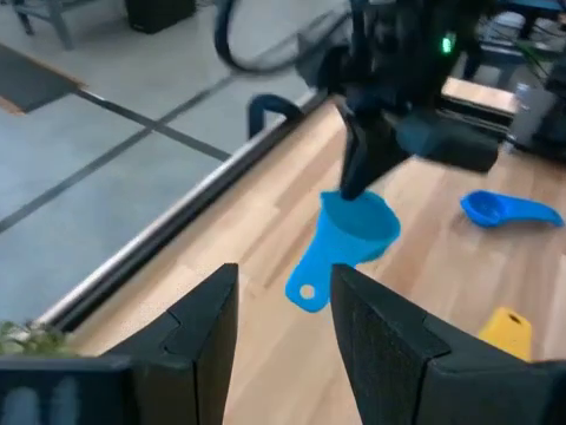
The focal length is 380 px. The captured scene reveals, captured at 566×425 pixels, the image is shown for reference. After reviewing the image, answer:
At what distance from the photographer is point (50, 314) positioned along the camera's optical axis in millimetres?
389

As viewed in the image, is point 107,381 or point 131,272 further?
point 131,272

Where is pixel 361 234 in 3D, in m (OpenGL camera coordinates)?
(0.061, -0.017, -0.307)

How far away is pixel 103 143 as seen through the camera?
2053 mm

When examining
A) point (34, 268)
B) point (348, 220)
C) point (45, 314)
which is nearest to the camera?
point (348, 220)

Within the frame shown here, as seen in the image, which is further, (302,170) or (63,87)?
(63,87)

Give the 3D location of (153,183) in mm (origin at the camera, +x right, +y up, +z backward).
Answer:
(-630, 140, -1819)

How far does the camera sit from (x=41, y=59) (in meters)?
2.804

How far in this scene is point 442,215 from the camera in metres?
0.531

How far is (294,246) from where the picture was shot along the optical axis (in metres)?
0.483

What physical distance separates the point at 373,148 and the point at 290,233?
219mm

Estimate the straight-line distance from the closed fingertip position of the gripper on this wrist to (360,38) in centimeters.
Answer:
20.0

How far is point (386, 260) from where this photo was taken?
0.474 m

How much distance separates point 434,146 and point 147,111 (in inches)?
92.48

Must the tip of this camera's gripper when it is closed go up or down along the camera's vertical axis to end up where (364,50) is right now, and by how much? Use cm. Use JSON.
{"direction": "up", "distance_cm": 12.6}

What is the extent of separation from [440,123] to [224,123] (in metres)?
2.098

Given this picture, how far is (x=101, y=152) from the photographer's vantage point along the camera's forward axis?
198.9 cm

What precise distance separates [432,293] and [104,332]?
363 mm

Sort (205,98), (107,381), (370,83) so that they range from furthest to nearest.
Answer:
1. (205,98)
2. (370,83)
3. (107,381)

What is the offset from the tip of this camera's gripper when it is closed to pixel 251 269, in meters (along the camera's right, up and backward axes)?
(-0.040, -0.048, -0.345)

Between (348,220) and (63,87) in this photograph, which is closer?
(348,220)

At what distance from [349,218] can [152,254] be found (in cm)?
26.1

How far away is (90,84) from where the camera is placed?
2.555 metres

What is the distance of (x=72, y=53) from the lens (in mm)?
2883

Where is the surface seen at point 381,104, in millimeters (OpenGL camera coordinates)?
(71, 78, -284)

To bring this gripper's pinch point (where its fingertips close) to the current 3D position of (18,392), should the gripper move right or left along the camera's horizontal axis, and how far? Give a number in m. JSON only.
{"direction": "left", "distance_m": 0.027}

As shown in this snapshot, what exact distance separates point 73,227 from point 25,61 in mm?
1997
